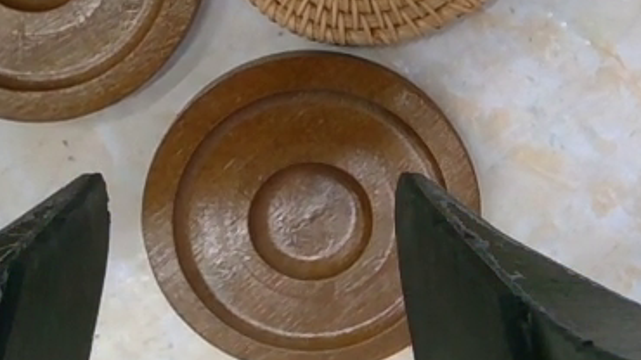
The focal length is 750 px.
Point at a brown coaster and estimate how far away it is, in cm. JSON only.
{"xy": [288, 153], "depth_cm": 24.1}
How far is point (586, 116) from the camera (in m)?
0.245
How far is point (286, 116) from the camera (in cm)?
23.9
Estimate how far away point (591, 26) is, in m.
0.239
